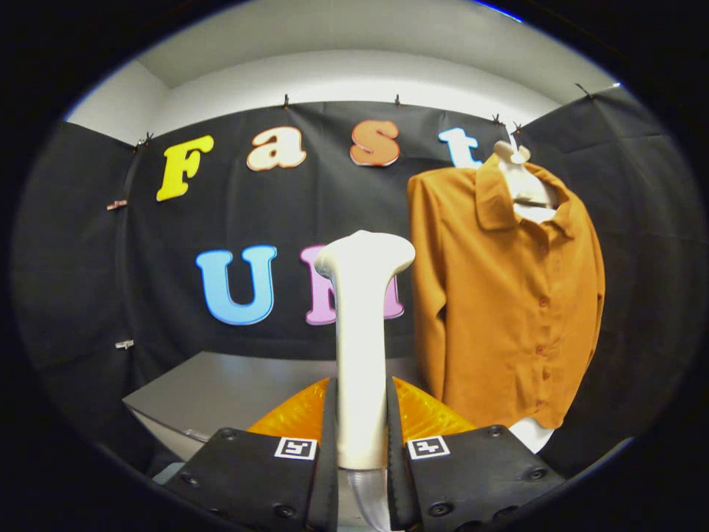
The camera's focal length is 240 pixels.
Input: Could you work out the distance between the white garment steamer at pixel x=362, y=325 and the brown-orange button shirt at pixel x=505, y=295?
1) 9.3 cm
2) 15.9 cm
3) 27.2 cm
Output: 3
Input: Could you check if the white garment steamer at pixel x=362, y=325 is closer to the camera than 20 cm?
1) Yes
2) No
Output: 1
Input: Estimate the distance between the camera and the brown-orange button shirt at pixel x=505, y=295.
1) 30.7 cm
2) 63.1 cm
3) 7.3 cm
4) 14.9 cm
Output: 1
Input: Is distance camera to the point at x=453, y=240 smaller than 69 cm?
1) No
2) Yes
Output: 2
